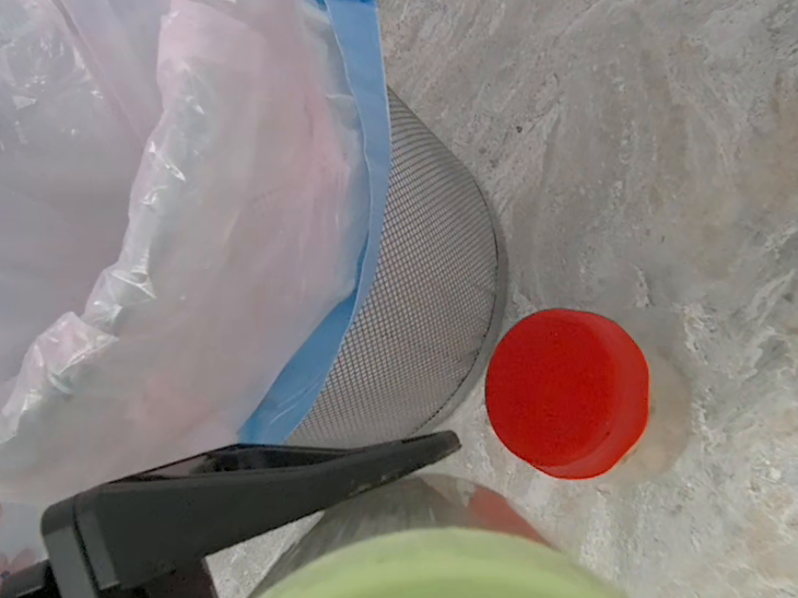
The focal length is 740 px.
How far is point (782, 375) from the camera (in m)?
0.397
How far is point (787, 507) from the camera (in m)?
0.386
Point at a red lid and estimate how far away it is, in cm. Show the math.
Position in the image: (570, 367)
Edges: (485, 394), (649, 394)
Apparent size = 649 - 485 = 164 px
Real size ≈ 7.2 cm
Distance from the camera = focal length × real size / apparent size = 740 × 7.2 / 164 = 32.5 cm
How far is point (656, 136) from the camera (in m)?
0.452
